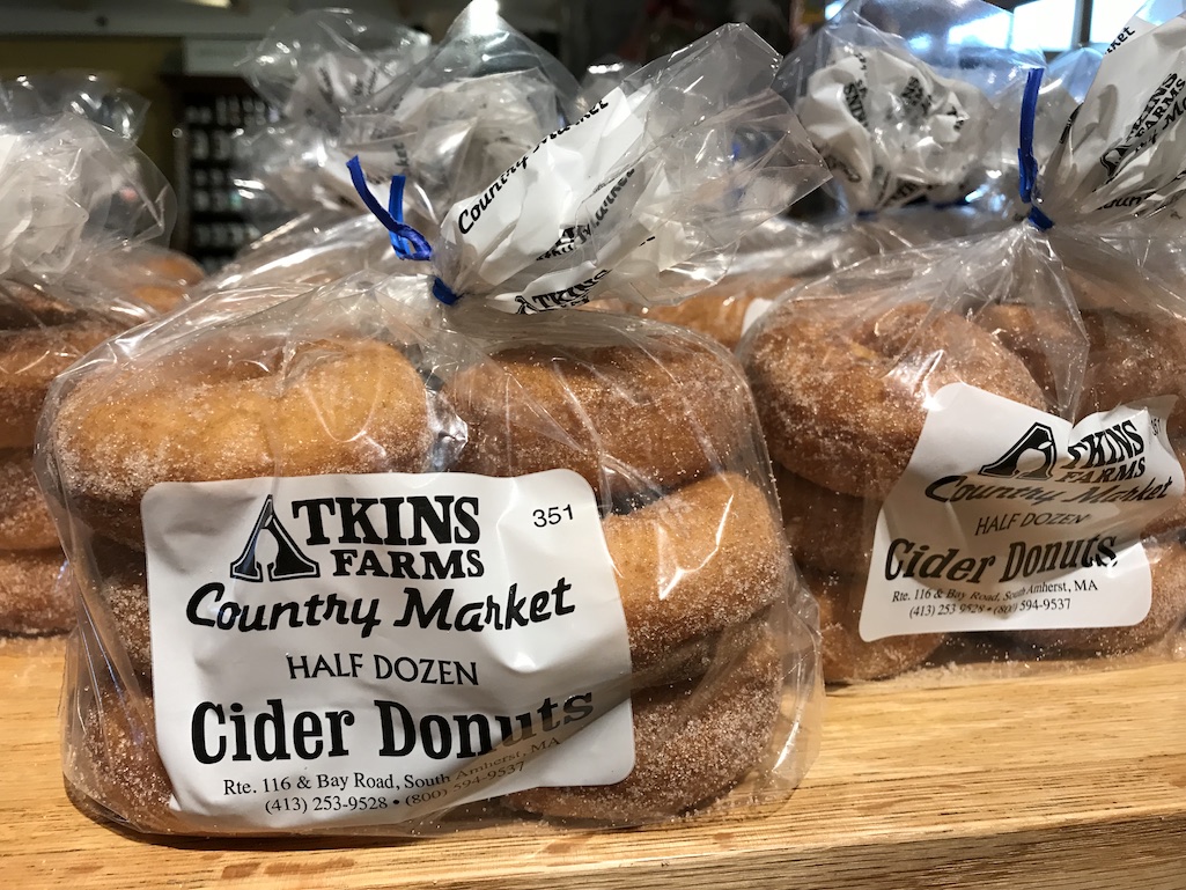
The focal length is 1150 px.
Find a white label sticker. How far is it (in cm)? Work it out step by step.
Location: (382, 645)
Edges: (154, 648), (627, 641)
Span in the image = √((627 − 154)² + (648 − 641)²) = 473 px
Real span ≈ 10.4 cm
Distance from the camera = focal length × real span ÷ span in the image = 1150 × 10.4 ÷ 473 = 25.3 cm
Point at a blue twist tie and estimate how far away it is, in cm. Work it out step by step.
Location: (1029, 148)
Edges: (1030, 68), (1035, 225)
Span in the image = √((1035 − 1030)² + (225 − 68)²) = 157 px
Real span ≈ 4.2 cm
Distance from the camera = focal length × real span ÷ span in the image = 1150 × 4.2 ÷ 157 = 30.8 cm
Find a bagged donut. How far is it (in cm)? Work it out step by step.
Location: (452, 513)
Edges: (79, 797), (819, 181)
Span in the image = √((819 − 79)² + (797 − 181)²) = 963 px
Real span ≈ 21.9 cm
Distance from the camera = focal length × real span ÷ span in the image = 1150 × 21.9 ÷ 963 = 26.2 cm
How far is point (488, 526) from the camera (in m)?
0.255
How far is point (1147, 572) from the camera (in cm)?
32.7
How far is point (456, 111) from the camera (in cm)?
37.4
